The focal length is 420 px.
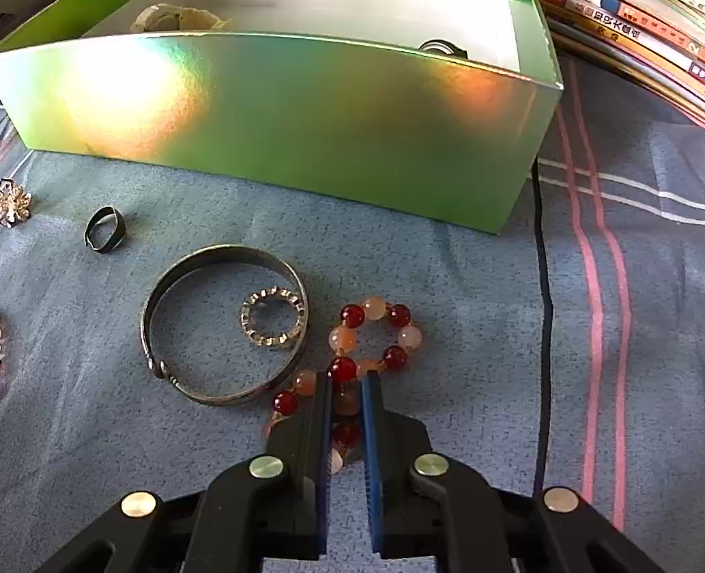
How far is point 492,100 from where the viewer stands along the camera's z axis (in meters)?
0.114

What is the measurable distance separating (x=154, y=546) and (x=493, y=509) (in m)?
0.058

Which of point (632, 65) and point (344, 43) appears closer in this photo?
point (344, 43)

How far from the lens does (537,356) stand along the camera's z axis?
13.7 centimetres

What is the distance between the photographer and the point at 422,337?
0.141m

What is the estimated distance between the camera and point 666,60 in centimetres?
21.8

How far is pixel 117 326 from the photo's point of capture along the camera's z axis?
14.0 centimetres

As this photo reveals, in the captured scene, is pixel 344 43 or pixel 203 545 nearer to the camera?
pixel 203 545

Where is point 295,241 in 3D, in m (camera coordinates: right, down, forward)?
(-0.022, -0.017, 0.162)

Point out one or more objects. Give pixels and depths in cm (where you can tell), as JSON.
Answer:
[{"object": "small crystal ring", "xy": [273, 321]}, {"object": "red-and-orange bead bracelet", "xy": [399, 316]}, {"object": "metal bangle", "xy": [150, 319]}, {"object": "pearl flower brooch", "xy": [11, 203], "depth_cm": 15.8}, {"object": "open shiny green box", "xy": [286, 121], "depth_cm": 14.2}, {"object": "thin black cable", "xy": [547, 315]}]

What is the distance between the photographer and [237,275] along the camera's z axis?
0.503 ft

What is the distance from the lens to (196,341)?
13.8 cm

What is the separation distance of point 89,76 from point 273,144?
3.55 inches

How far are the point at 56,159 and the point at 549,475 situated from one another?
0.280 metres

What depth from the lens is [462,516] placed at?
0.200 ft

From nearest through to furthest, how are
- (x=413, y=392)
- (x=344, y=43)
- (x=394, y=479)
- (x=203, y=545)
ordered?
1. (x=203, y=545)
2. (x=394, y=479)
3. (x=344, y=43)
4. (x=413, y=392)

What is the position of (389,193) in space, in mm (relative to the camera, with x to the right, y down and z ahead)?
(14, -36, 162)

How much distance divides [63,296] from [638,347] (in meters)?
0.234
